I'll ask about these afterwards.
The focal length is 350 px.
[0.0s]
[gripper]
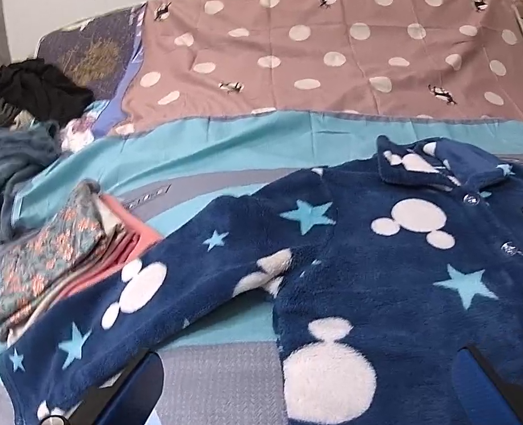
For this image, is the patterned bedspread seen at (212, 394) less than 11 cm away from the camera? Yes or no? no
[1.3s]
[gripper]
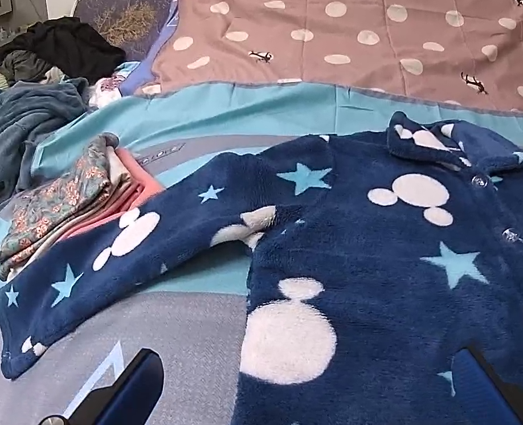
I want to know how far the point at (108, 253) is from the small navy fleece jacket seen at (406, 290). The direct distance between the point at (108, 253) and the small navy fleece jacket seen at (406, 290) works out to 26.7 cm.
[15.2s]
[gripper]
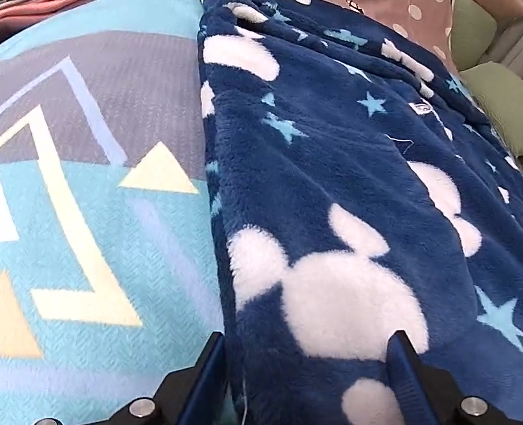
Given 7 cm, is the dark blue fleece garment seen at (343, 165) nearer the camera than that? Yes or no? no
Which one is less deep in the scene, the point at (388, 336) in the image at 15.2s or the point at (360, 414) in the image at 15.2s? Of the point at (388, 336) in the image at 15.2s and the point at (360, 414) in the image at 15.2s, nearest the camera position is the point at (360, 414) in the image at 15.2s.
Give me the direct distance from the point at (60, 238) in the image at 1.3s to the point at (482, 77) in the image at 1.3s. As the crow flies, the point at (60, 238) in the image at 1.3s to the point at (482, 77) in the image at 1.3s is 105.8 cm.
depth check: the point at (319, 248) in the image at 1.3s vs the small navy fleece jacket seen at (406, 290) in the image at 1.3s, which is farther As for the point at (319, 248) in the image at 1.3s and the small navy fleece jacket seen at (406, 290) in the image at 1.3s, the farther away is the point at (319, 248) in the image at 1.3s.
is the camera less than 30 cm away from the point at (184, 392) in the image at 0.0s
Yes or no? yes
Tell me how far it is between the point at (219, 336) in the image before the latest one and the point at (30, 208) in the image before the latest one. The vector from the point at (219, 336) in the image before the latest one to the point at (30, 208) in the image before the latest one has a length of 37.7 cm.
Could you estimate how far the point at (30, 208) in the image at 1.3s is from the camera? From where the picture was taken, the point at (30, 208) in the image at 1.3s is about 41.1 cm away.
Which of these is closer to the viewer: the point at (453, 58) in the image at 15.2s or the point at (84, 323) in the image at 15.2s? Depth-wise, of the point at (453, 58) in the image at 15.2s and the point at (84, 323) in the image at 15.2s, the nearer is the point at (84, 323) in the image at 15.2s.
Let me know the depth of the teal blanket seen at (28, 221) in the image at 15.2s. Looking through the camera, the teal blanket seen at (28, 221) in the image at 15.2s is about 11.9 cm away.
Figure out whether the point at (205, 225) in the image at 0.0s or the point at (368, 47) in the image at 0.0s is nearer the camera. From the camera's viewpoint, the closer of the point at (368, 47) in the image at 0.0s and the point at (205, 225) in the image at 0.0s is the point at (205, 225) in the image at 0.0s.
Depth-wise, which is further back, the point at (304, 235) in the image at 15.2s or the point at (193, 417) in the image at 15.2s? Of the point at (304, 235) in the image at 15.2s and the point at (193, 417) in the image at 15.2s, the one sitting further away is the point at (304, 235) in the image at 15.2s.
